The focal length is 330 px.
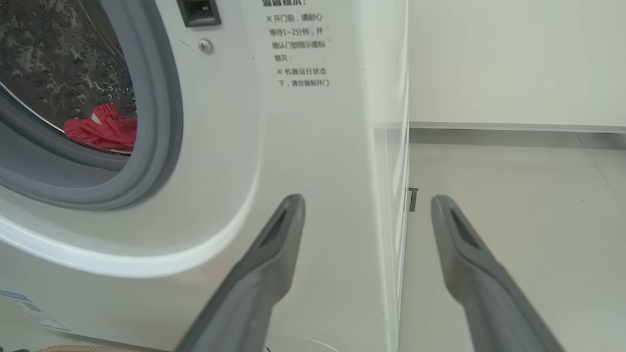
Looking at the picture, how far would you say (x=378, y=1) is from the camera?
0.168m

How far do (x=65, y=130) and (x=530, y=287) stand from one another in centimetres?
63.9

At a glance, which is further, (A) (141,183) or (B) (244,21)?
(A) (141,183)

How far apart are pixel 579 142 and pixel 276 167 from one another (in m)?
0.877

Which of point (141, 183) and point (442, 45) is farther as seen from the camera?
point (442, 45)

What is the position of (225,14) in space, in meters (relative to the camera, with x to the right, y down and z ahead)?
(-0.044, -0.083, 0.172)

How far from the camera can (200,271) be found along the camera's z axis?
0.303 meters

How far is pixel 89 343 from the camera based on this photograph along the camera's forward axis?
528 mm

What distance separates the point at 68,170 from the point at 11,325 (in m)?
0.450

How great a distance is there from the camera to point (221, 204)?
0.871 feet

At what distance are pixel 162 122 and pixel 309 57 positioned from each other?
0.121m

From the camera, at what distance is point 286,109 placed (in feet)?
0.585

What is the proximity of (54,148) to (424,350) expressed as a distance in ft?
1.632

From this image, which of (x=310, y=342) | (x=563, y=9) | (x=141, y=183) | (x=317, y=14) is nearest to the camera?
(x=317, y=14)

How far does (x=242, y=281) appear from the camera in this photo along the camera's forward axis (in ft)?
0.237

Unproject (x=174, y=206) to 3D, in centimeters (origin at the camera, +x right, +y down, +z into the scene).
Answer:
(-11.4, 2.5, 28.6)

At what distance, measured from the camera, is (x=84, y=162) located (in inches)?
14.23

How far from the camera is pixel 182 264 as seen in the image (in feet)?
1.023

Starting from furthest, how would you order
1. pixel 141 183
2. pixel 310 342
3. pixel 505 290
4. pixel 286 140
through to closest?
pixel 310 342 > pixel 141 183 > pixel 286 140 > pixel 505 290

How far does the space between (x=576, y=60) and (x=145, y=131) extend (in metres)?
0.764

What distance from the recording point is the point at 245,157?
0.228 meters

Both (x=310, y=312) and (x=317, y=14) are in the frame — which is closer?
(x=317, y=14)

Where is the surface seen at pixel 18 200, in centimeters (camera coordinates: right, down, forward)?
(-28.6, 2.3, 34.3)
